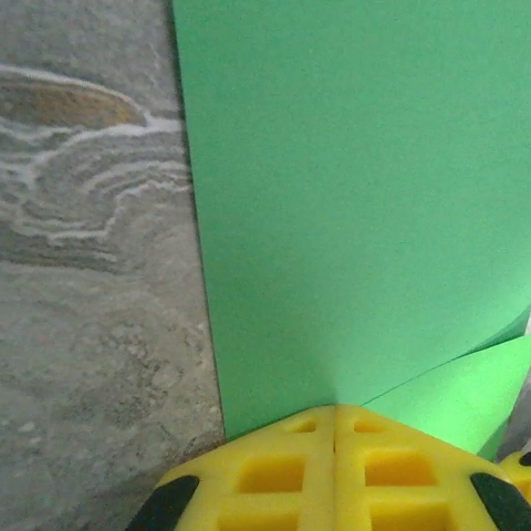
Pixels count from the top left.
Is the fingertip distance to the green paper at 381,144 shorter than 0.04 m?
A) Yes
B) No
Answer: B
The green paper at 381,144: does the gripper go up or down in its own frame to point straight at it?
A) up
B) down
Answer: A
